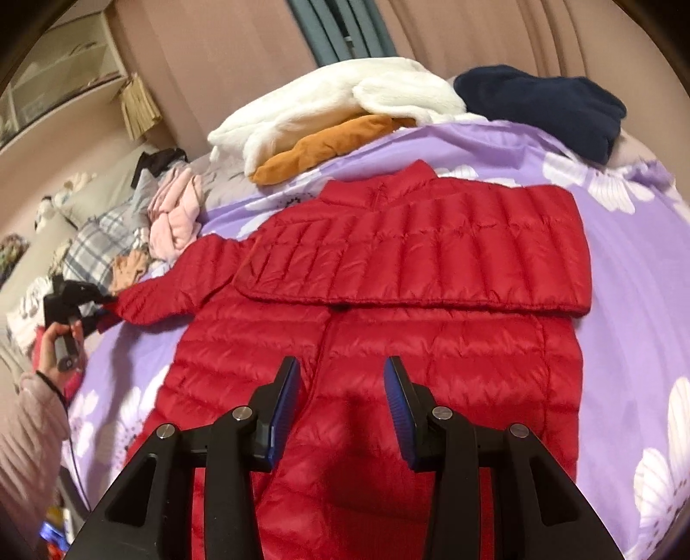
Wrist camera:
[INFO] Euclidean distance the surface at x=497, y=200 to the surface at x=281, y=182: 407 mm
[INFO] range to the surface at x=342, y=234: 304 mm
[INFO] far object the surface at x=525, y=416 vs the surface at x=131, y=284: the surface at x=131, y=284
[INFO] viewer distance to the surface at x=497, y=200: 214 mm
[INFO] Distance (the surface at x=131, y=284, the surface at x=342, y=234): 711 mm
